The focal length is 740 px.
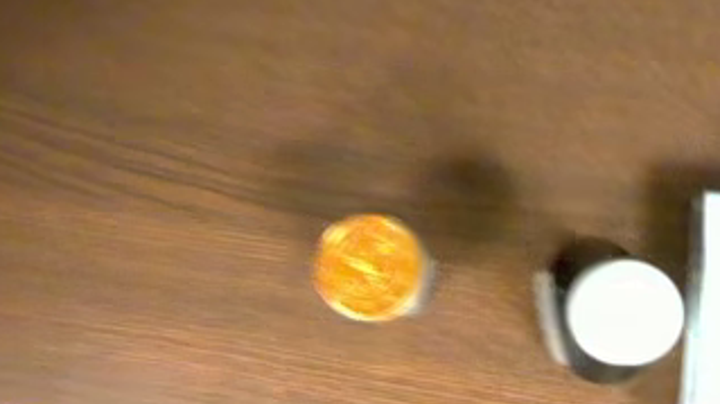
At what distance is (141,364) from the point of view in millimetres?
344

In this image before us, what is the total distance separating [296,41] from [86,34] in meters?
0.11

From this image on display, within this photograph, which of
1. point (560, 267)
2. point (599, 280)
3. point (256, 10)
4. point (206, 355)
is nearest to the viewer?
point (599, 280)

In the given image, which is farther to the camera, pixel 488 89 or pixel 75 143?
pixel 75 143

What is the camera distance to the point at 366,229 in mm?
281

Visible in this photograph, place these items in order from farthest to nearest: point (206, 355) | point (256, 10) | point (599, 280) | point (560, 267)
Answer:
1. point (256, 10)
2. point (206, 355)
3. point (560, 267)
4. point (599, 280)

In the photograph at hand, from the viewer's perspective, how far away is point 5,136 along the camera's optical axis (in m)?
0.37

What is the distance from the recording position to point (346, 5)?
1.157 feet

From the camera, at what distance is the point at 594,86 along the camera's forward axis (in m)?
0.33

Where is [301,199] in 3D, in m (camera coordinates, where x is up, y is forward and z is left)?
(0.001, 0.342, 0.026)

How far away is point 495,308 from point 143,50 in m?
0.21

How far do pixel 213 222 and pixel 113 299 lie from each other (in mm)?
58

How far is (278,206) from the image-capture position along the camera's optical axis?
34.3 centimetres

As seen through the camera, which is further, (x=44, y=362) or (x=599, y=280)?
(x=44, y=362)

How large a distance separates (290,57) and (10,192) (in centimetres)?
15.0

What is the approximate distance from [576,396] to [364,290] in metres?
0.11

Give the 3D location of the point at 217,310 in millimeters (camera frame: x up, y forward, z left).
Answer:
(-49, 341, 63)

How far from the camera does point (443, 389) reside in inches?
12.50

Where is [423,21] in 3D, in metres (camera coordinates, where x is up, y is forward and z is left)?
(0.085, 0.344, -0.031)

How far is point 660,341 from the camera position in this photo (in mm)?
204

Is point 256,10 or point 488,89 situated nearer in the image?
point 488,89

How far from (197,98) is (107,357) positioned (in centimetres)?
12.7

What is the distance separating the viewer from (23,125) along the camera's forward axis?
373mm
